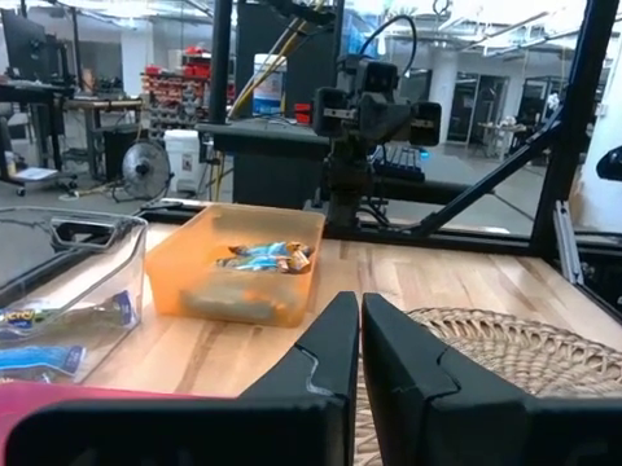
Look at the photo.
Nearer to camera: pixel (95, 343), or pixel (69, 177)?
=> pixel (95, 343)
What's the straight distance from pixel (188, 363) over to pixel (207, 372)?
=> about 2.4cm
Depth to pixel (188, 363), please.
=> about 39.6cm
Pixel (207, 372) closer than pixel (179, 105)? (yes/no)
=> yes
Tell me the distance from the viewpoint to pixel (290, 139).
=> about 110.0cm
